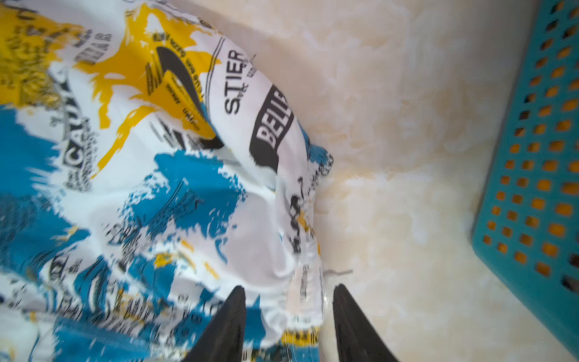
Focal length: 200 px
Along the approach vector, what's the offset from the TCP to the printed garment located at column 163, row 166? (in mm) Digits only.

65

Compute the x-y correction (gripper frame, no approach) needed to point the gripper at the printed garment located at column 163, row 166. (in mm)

left: 82; up: 33

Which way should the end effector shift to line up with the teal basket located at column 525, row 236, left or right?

right

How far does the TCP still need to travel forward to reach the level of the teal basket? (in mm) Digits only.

35

